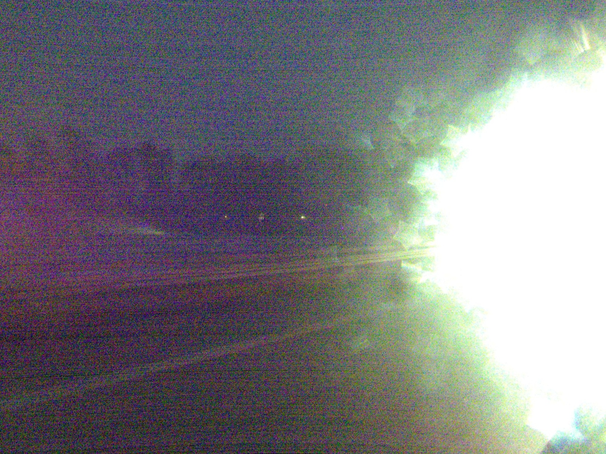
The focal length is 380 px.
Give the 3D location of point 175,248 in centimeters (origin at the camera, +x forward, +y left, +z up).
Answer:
(5020, 1720, -283)

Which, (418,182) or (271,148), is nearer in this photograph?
(271,148)

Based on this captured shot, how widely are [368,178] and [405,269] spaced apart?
9342 millimetres

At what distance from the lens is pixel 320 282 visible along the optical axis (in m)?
9.87

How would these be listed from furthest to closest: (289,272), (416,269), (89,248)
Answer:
(89,248)
(416,269)
(289,272)

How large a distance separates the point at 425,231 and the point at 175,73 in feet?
91.4

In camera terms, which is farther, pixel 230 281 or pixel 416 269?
pixel 416 269

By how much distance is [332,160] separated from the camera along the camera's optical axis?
69.4 ft

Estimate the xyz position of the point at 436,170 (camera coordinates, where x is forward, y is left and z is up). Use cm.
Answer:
(2621, -918, 373)

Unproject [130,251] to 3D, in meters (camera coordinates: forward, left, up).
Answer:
(44.21, 20.70, -2.81)

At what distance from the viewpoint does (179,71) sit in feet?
4.89

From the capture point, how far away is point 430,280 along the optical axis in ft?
35.2

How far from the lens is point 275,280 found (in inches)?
355

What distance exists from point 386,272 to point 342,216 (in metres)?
8.34

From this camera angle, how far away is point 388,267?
12144mm

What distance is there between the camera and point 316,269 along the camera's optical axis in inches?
429

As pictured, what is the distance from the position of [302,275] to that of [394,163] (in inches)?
1743

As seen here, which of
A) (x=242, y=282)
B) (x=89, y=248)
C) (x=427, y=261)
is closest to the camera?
(x=242, y=282)

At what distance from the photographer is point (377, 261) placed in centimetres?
1283

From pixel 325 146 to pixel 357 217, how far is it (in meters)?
4.53

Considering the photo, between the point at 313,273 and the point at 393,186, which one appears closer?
the point at 313,273

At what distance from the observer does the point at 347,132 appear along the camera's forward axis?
2448 mm

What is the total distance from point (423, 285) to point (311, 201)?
40.0 feet
